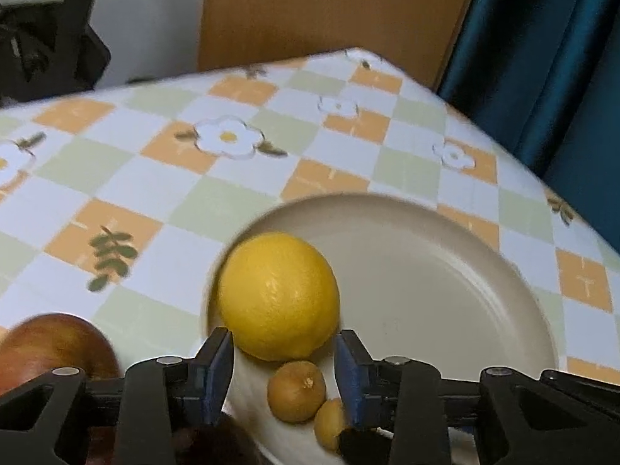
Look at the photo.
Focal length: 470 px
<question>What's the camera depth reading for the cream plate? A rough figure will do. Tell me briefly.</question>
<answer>271 millimeters.</answer>
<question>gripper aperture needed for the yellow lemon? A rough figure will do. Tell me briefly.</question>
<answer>Around 54 millimeters, I'd say.</answer>
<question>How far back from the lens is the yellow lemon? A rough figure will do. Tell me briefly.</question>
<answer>Estimated at 196 millimeters.</answer>
